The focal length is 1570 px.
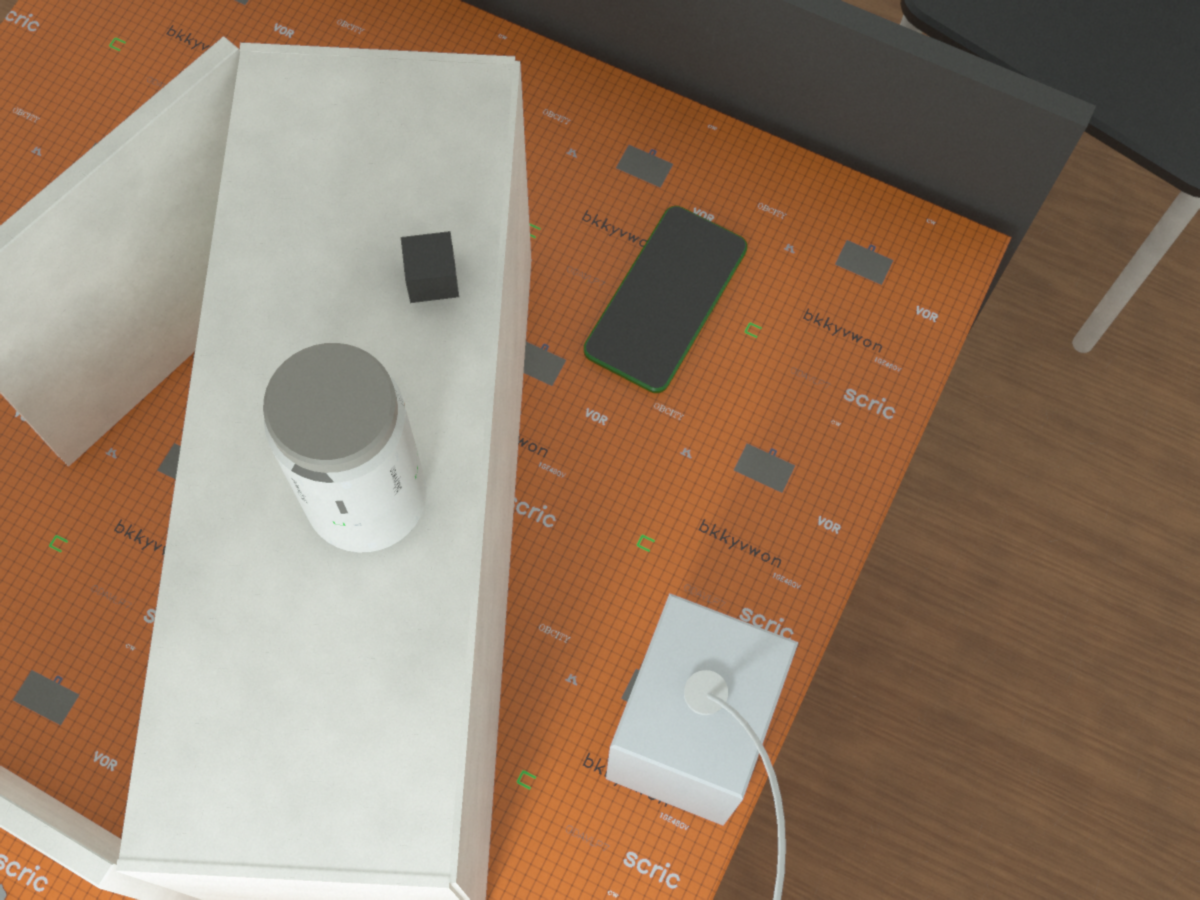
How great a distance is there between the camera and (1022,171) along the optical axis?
122.9 centimetres

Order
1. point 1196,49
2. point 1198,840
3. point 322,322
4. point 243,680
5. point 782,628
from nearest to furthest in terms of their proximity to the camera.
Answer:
1. point 243,680
2. point 322,322
3. point 782,628
4. point 1196,49
5. point 1198,840

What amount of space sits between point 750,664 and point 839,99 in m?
0.494

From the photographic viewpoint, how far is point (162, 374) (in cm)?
122.0

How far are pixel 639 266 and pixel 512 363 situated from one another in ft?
0.698

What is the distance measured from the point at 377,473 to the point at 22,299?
360mm

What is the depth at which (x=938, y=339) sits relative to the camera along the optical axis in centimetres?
125.3

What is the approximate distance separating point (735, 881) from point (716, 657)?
0.985 metres

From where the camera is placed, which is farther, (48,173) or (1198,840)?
(1198,840)

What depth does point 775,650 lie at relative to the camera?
40.09 inches

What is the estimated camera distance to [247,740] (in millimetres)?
856

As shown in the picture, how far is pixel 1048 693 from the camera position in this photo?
200.0 cm

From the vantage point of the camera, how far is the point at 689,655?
1.016 meters

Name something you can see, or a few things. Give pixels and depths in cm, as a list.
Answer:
- jar (345, 446): 75.9 cm

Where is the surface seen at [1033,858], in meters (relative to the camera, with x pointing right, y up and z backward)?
(0.534, -0.503, -1.929)

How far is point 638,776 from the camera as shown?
106.2 centimetres

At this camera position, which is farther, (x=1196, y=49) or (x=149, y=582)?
(x=1196, y=49)

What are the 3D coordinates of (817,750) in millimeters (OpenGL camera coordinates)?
(274, -378, -1971)
